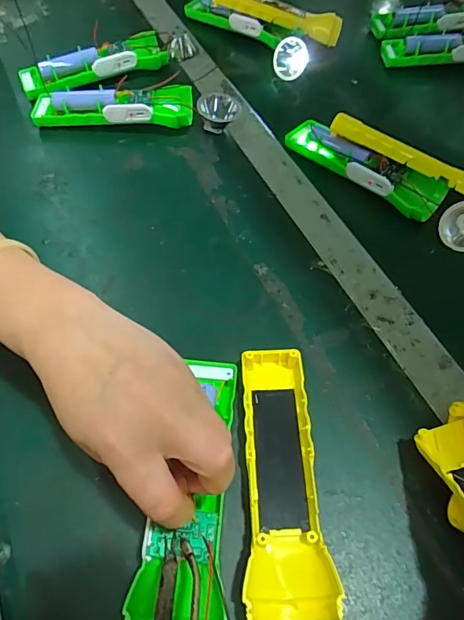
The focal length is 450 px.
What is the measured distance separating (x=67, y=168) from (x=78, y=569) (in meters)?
0.352

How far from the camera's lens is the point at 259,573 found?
0.264 m

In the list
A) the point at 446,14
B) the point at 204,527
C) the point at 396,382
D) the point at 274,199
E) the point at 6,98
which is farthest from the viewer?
the point at 446,14

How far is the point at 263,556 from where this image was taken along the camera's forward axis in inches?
10.64

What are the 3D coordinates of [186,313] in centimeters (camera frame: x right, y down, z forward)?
(-3.6, 0.3, 35.9)

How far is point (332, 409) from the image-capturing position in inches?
12.60

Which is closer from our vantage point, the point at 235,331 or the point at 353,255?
the point at 235,331

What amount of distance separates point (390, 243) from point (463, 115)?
13.95 inches

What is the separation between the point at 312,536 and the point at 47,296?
0.664 feet

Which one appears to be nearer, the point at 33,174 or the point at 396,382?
the point at 396,382

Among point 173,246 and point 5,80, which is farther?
point 5,80

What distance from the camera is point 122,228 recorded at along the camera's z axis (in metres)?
0.406

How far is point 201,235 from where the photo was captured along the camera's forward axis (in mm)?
403

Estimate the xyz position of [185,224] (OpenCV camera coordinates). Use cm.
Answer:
(-4.2, -7.7, 40.8)

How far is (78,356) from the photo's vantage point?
225 mm

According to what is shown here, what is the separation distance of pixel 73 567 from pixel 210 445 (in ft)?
0.460

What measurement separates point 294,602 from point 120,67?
0.527 metres

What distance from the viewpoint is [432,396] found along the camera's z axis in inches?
12.86

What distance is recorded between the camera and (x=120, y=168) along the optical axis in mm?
447

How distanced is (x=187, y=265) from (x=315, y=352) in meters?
0.131

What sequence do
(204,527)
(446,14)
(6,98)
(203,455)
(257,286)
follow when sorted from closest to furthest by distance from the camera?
(203,455)
(204,527)
(257,286)
(6,98)
(446,14)

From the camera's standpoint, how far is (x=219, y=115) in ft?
1.504

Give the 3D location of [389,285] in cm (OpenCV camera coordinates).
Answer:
(13.3, -2.1, 38.0)
